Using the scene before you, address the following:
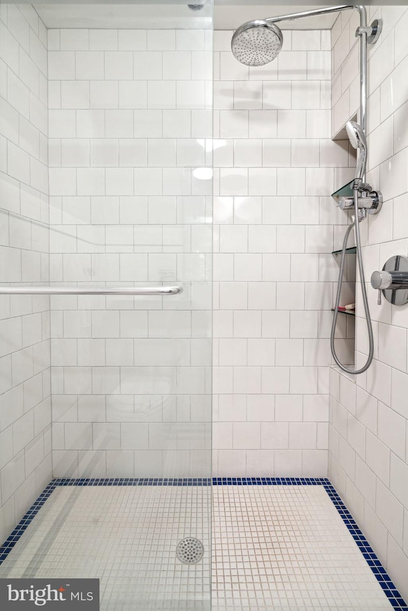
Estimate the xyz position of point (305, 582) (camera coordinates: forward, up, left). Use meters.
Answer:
(1.27, -1.03, -0.38)

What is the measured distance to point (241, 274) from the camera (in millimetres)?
1944

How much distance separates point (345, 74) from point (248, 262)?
3.42 feet

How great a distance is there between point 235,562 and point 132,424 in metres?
0.84

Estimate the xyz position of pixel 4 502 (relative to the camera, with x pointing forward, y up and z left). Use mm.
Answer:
(973, -560, 566)

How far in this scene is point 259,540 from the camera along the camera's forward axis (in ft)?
4.86

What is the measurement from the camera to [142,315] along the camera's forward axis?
1003 mm

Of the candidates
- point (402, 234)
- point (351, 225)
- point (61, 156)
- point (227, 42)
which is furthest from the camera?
point (227, 42)

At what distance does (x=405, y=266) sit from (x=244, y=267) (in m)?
0.88

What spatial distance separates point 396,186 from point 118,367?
1.21 metres

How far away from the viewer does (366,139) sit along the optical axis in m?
1.54

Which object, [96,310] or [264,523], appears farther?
[264,523]

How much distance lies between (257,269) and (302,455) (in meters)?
1.10

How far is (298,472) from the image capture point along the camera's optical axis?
1979mm

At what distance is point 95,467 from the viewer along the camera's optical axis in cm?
100

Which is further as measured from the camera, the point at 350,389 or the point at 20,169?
the point at 350,389

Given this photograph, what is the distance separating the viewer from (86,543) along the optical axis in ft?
3.13

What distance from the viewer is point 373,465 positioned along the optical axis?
1.45 metres

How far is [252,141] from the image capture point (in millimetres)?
1908

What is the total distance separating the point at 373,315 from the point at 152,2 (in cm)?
135

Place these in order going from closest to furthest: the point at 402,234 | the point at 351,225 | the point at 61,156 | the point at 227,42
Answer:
the point at 61,156 → the point at 402,234 → the point at 351,225 → the point at 227,42

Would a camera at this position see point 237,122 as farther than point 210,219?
Yes

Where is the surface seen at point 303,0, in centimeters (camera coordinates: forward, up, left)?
(96, 85, -28)
